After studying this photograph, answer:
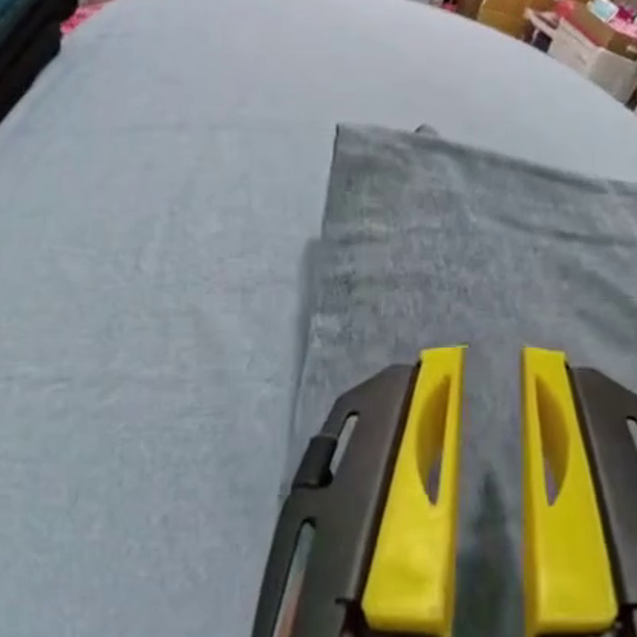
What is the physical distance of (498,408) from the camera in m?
0.218

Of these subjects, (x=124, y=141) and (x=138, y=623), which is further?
(x=124, y=141)

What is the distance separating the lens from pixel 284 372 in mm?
237

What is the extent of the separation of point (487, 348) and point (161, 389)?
0.184 meters

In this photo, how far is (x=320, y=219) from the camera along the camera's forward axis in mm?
307

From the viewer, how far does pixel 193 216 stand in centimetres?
30.7

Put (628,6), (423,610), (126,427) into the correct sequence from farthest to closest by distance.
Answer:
(628,6) → (126,427) → (423,610)

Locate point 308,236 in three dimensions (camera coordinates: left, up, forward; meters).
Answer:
(0.008, 0.054, 0.297)

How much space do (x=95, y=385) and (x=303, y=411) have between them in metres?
0.119

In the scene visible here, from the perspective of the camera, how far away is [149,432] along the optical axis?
0.217 metres

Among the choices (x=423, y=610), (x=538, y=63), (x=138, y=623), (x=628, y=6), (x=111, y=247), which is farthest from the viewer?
(x=628, y=6)

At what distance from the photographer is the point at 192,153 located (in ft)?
1.157

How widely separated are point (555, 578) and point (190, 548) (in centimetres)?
17.4

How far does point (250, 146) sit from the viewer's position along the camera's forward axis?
359 millimetres

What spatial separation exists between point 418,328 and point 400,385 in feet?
0.467

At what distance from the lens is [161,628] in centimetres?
16.3

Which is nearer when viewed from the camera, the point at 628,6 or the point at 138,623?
the point at 138,623

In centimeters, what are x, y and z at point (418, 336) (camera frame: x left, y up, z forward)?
(-5.5, -1.0, 23.9)

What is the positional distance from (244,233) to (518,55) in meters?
0.578

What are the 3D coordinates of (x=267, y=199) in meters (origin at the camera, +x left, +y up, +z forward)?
(0.040, 0.085, 0.319)

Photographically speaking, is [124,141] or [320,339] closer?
[320,339]

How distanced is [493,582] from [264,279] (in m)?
0.211

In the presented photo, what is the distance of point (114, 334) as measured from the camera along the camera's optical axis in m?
0.251
